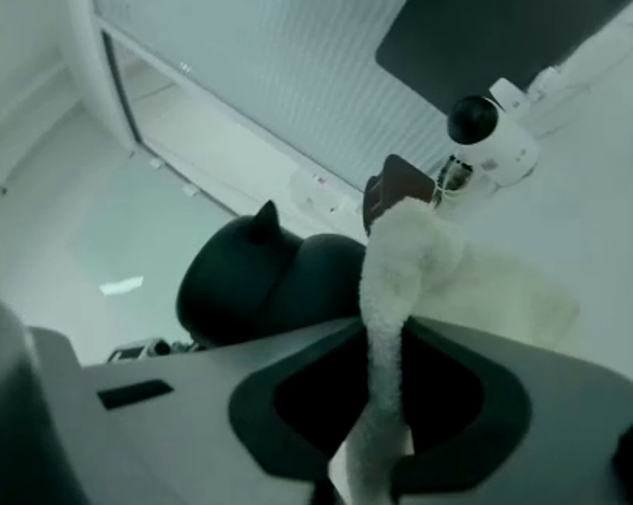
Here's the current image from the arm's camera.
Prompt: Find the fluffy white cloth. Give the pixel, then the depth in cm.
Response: (404, 257), 10 cm

